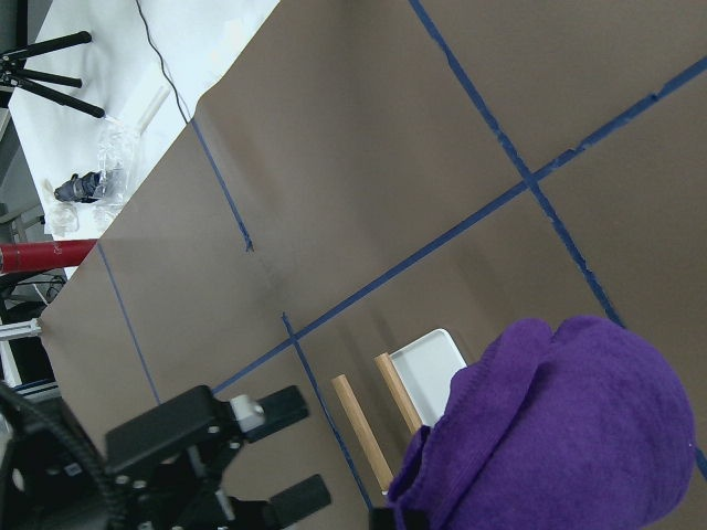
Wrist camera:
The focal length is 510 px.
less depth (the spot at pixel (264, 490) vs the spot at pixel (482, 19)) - The spot at pixel (482, 19).
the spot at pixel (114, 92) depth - 45.7 in.
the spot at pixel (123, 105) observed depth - 45.0 in.
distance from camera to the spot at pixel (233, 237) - 31.9 in.
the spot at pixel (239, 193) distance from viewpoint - 31.2 in.
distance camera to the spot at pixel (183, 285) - 35.6 in.
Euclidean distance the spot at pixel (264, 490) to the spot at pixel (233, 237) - 16.3 in.
